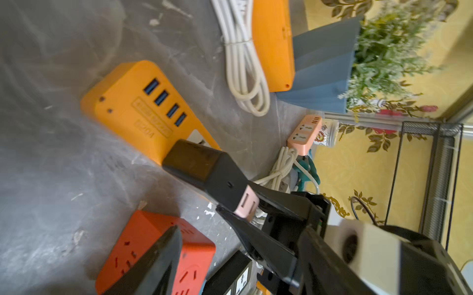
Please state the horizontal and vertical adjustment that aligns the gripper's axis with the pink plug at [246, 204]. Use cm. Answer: right by 0.8cm / down by 2.6cm
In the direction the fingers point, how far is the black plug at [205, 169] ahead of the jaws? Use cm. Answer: ~2.9cm
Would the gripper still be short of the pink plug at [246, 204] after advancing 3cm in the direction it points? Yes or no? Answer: yes
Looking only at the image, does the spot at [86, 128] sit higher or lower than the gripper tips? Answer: higher
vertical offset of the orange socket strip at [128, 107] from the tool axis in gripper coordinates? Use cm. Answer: up by 6.0cm
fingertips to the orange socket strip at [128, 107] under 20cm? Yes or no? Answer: yes
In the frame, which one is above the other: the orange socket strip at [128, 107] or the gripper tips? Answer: the orange socket strip at [128, 107]
